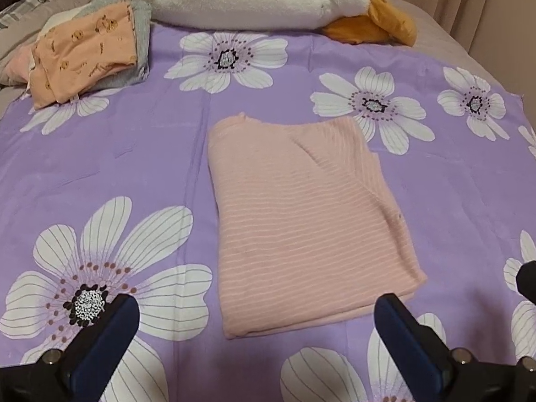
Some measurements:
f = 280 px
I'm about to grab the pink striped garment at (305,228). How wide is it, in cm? 18.7 cm
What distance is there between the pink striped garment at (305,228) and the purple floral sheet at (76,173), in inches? 12.2 in
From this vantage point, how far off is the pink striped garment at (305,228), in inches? 11.1 in
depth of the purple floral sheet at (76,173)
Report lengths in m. 0.324 m
